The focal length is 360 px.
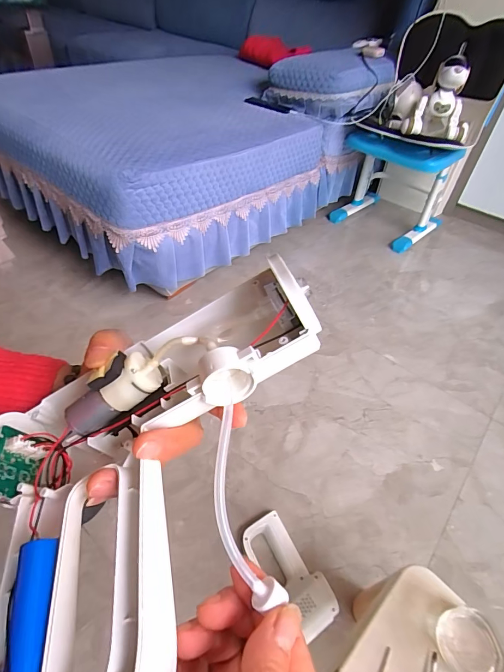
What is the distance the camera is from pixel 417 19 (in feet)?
4.338

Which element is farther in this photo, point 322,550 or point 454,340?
point 454,340

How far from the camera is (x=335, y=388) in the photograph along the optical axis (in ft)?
3.128

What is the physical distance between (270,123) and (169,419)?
128.1 centimetres

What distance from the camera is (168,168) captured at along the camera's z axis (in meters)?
0.892

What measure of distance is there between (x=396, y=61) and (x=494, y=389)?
49.18 inches

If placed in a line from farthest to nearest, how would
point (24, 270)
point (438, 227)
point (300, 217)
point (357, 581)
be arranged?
point (438, 227) → point (300, 217) → point (24, 270) → point (357, 581)

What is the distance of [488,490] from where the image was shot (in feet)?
2.578

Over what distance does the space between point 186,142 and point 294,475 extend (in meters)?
0.866

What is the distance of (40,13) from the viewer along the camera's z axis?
1.670 m

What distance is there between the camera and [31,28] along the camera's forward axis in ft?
5.548

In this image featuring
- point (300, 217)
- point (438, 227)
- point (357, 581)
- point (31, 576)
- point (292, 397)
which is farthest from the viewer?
point (438, 227)

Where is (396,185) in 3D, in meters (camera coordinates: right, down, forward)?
(0.664, -0.689, 1.671)

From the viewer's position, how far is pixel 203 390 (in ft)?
0.635

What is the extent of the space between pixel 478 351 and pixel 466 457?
398mm

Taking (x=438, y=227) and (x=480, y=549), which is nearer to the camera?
(x=480, y=549)

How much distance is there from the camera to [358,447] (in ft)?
2.734

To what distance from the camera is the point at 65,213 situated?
1.025 metres

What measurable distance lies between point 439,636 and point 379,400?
21.96 inches

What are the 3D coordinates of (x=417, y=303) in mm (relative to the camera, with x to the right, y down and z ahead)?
(568, -112, 1255)

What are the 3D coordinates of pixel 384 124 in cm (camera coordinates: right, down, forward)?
(48.9, -78.2, 134.7)

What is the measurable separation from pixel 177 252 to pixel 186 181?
18.4cm

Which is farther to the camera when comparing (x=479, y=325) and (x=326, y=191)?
(x=326, y=191)
